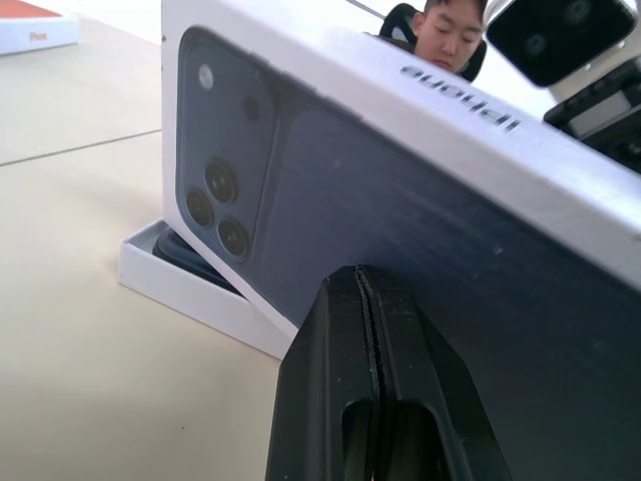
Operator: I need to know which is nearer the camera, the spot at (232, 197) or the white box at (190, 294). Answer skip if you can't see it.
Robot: spot at (232, 197)
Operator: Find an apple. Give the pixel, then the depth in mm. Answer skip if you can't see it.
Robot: skip
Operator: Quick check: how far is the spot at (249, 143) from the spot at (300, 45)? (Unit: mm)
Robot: 31
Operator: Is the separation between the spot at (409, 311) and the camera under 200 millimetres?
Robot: yep
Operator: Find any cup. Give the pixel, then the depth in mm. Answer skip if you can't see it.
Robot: skip
